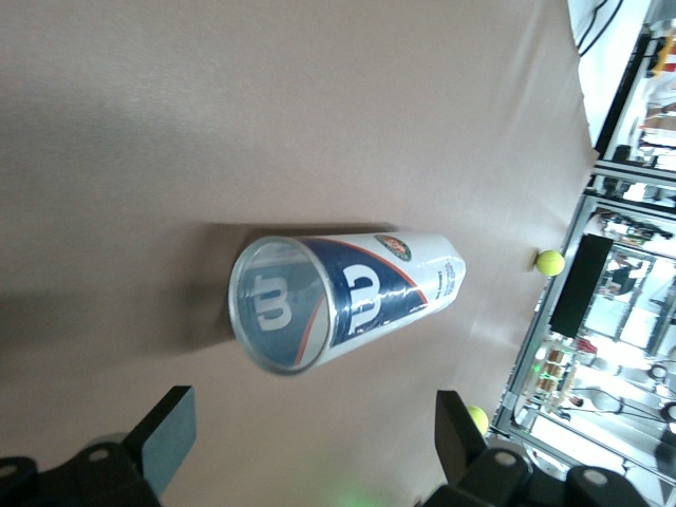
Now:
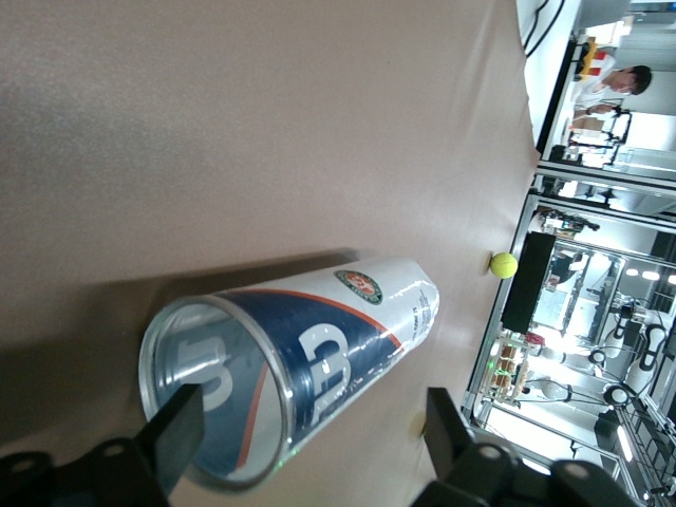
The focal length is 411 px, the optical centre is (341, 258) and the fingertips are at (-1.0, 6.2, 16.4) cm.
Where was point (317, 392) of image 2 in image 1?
[354, 310]
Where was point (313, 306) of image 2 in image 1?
[356, 253]
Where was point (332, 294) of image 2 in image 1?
[370, 248]
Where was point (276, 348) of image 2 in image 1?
[329, 276]
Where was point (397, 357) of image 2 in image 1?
[423, 310]
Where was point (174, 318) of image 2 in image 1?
[258, 252]
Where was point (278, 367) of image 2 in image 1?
[329, 288]
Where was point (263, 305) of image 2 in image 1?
[321, 247]
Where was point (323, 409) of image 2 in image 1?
[358, 324]
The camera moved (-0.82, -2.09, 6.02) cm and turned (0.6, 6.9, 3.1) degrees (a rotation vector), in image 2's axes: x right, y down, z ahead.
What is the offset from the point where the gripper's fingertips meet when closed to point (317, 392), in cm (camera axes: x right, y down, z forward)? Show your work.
Same point in image 1: (354, 310)
Lens distortion: small
With the camera's turn undone = (354, 310) rotated by (-0.6, -6.9, -3.1) degrees = (307, 315)
Shift in y = 315 − 392 = -77 px
Pixels from centre = 315 − 258 = 57 px
Depth = (focal length × move down − pixels from centre × move ahead) / shift = (411 × (-2.09) − 57 × 6.02) / (-77) = (-858.99 − 343.14) / (-77) = -1202.13 / (-77) = 15.6 cm
Right of the camera = (x − centre x) × depth / focal length = (317 − 341) × 15.6 / 411 = -0.9 cm
Down from the camera = (y − centre y) × depth / focal length = (392 − 258) × 15.6 / 411 = 5.1 cm
From the fingertips = (right, down, depth) − fingertips = (-0.9, 5.1, 15.6) − (-1.0, 6.2, 16.4) = (0.1, -1.1, -0.8) cm
Would the fingertips close on that exact spot? maybe
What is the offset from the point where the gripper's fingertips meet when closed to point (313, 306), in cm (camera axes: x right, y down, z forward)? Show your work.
Same point in image 1: (356, 253)
Lens distortion: small
With the camera's turn undone = (356, 253) rotated by (-0.6, -6.9, -3.1) degrees = (306, 258)
Shift in y = 258 − 306 = -48 px
Pixels from centre = 258 − 258 = 0 px
Depth = (focal length × move down − pixels from centre × move ahead) / shift = (411 × (-2.09) − 0 × 6.02) / (-48) = (-858.99 − 0) / (-48) = -858.99 / (-48) = 17.9 cm
Right of the camera = (x − centre x) × depth / focal length = (313 − 341) × 17.9 / 411 = -1.2 cm
Down from the camera = (y − centre y) × depth / focal length = (306 − 258) × 17.9 / 411 = 2.1 cm
From the fingertips = (right, down, depth) − fingertips = (-1.2, 2.1, 17.9) − (-1.0, 6.2, 16.4) = (-0.2, -4.1, 1.5) cm
Would the fingertips close on that exact spot? no
